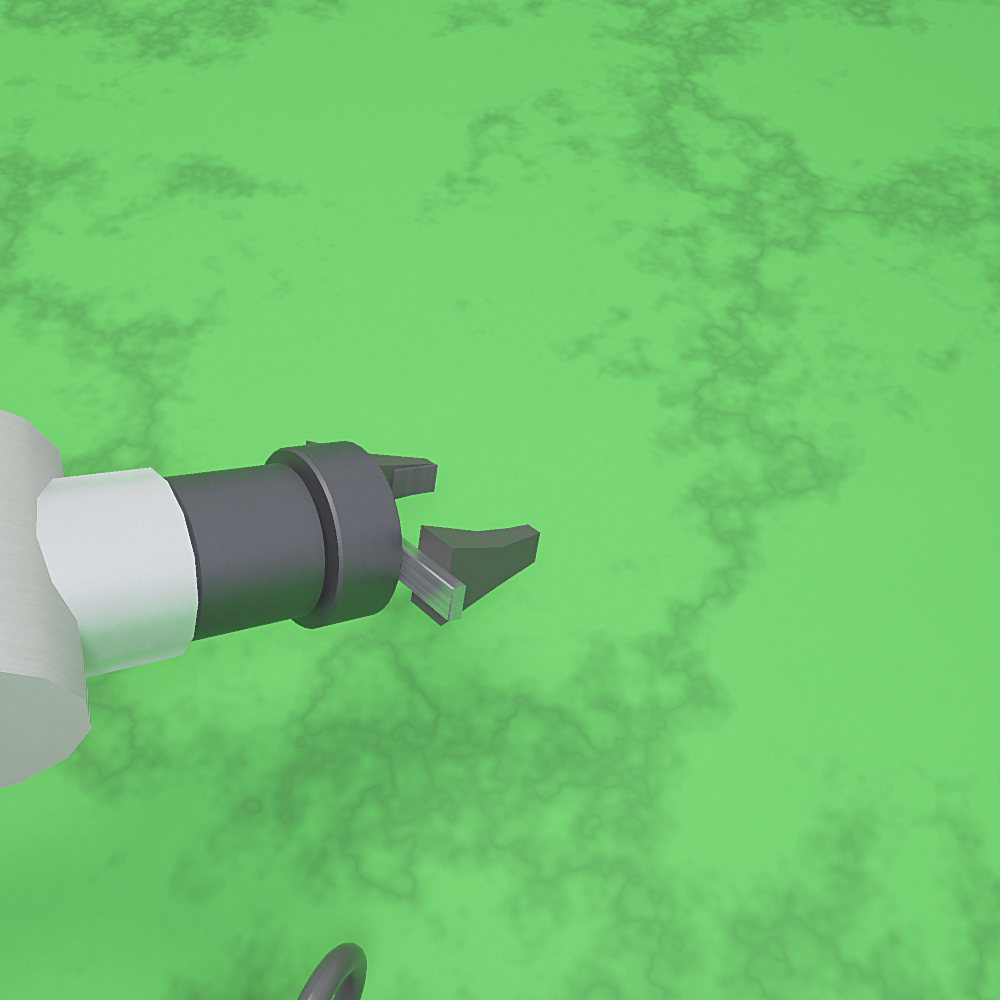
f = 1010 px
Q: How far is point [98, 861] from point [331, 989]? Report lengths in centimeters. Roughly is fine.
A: around 16 cm
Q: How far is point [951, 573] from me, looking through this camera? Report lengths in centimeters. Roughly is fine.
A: around 52 cm
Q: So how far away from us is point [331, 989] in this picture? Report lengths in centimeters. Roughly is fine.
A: around 33 cm
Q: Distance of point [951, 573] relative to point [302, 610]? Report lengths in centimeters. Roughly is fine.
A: around 35 cm
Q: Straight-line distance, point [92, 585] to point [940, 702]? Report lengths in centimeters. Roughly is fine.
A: around 39 cm
